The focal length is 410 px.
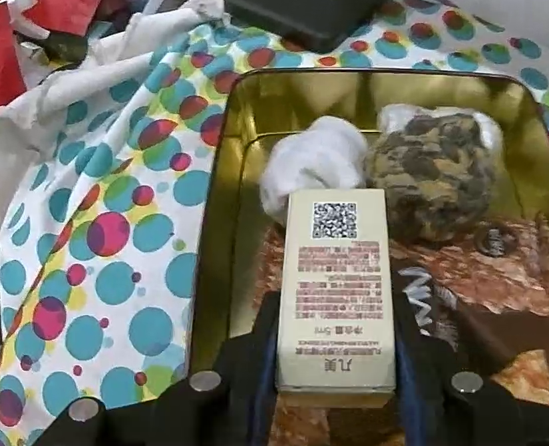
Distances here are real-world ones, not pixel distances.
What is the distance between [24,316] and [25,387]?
4.1 centimetres

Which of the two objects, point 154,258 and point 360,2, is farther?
point 360,2

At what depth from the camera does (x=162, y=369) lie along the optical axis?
0.183m

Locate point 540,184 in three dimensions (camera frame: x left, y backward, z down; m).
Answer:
(-0.127, -0.167, -0.017)

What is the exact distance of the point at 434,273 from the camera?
0.492ft

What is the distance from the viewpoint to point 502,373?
0.105m

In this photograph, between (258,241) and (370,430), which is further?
(258,241)

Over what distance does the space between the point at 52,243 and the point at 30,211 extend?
3.5 cm

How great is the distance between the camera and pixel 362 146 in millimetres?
173

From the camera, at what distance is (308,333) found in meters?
0.100

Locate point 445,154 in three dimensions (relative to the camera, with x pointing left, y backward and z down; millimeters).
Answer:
(-63, -140, -25)

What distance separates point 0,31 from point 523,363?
1.085 ft

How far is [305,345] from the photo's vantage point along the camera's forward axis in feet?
0.322

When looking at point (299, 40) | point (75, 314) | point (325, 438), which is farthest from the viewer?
point (299, 40)

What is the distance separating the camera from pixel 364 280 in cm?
10.5

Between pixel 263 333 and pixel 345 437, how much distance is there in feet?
0.152

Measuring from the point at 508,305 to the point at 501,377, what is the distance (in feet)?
0.134

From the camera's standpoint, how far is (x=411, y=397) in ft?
0.259

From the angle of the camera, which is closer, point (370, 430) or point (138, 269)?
point (370, 430)

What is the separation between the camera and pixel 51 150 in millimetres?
284

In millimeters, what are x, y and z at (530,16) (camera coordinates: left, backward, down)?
(-207, -256, -170)

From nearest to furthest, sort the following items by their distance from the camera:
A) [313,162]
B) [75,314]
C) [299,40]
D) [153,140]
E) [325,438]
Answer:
1. [325,438]
2. [313,162]
3. [75,314]
4. [153,140]
5. [299,40]

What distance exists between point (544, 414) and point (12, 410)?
0.240 meters
